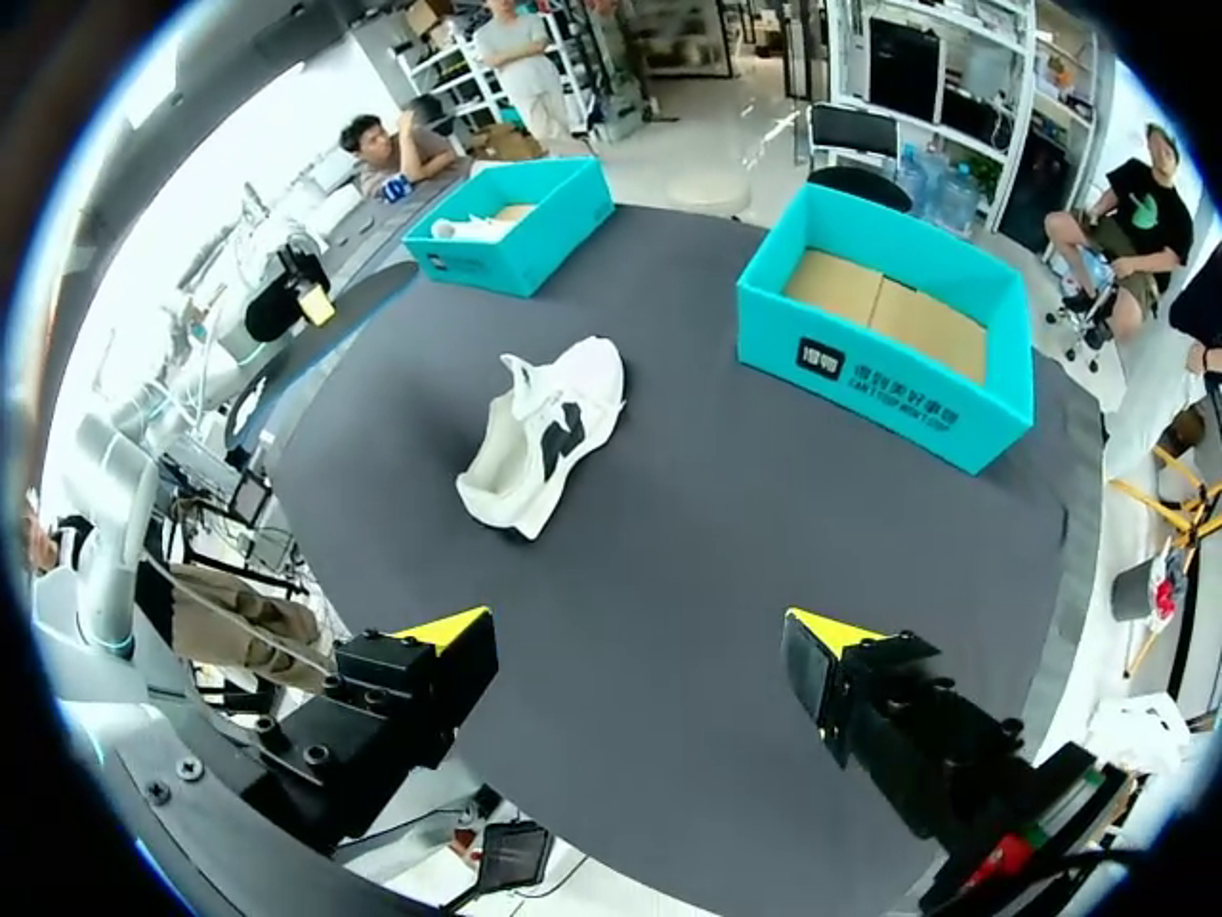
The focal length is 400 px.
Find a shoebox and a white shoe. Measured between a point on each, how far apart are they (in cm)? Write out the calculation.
Shoebox: at (871, 310), depth ≈ 50.9 cm
White shoe: at (558, 411), depth ≈ 45.7 cm
Offset across the image ≈ 48.4 cm
Depth offset = 50.9 - 45.7 = 5.2 cm
Straight-line distance = sqrt(offset across the image^2 + depth offset^2) = sqrt(48.4^2 + 5.2^2) = 48.7 cm
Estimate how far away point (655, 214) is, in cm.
70.2
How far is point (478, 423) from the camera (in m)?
0.580
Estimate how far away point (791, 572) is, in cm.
41.0
